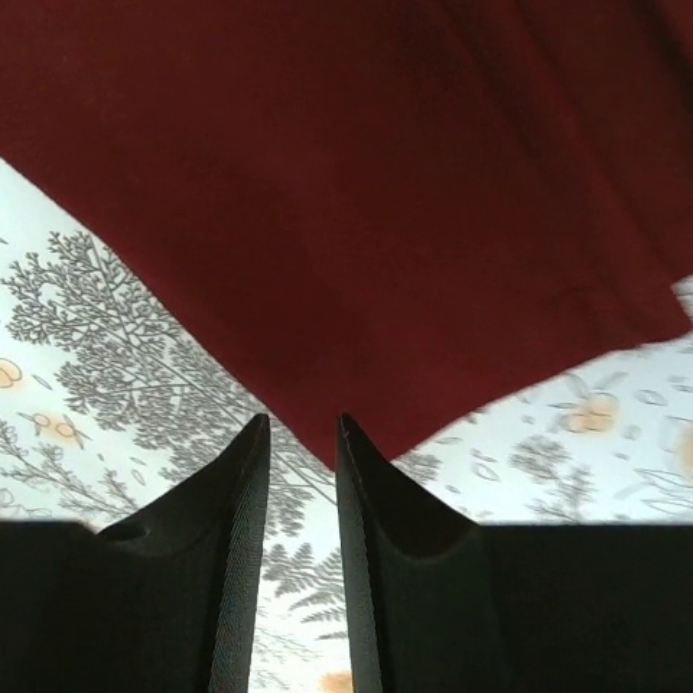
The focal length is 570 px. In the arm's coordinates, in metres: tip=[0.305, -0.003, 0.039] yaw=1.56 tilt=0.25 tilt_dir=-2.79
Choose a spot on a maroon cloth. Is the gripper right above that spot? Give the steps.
Maroon cloth: at (393, 188)
Where the gripper would land: (310, 362)
Error right in the image ~ 0.020 m
Error up in the image ~ 0.054 m
Image right, in the arm's axes = (cos(yaw), sin(yaw)) = (cos(1.56), sin(1.56)) = (0.011, 1.000)
Image up, in the arm's axes = (-sin(yaw), cos(yaw)) = (-1.000, 0.011)
Move = error right * image right + error up * image up = 0.020 * (0.011, 1.000) + 0.054 * (-1.000, 0.011) = (-0.054, 0.021) m
New position = tip + move = (0.305, -0.003) + (-0.054, 0.021) = (0.251, 0.018) m
Distance to move = sqrt((-0.054)**2 + 0.021**2) = 0.058 m
Lined up (within 0.02 m)? 0.058 >= 0.02, so no
